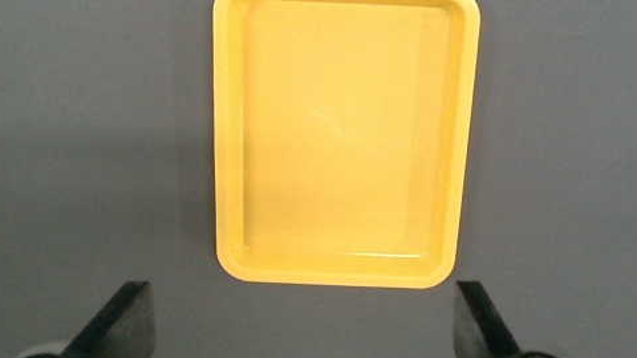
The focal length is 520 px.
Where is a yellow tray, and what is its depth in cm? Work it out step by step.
Location: (344, 130)
Endpoints: (213, 126), (469, 139)
Apparent span = √((469 - 213)² + (139 - 126)²) = 256 px
Real span ≈ 26.6 cm
Depth = focal length · real span / apparent span = 520 · 26.6 / 256 = 54.0 cm
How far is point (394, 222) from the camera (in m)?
0.586
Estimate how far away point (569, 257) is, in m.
0.592
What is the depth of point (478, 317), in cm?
12.5
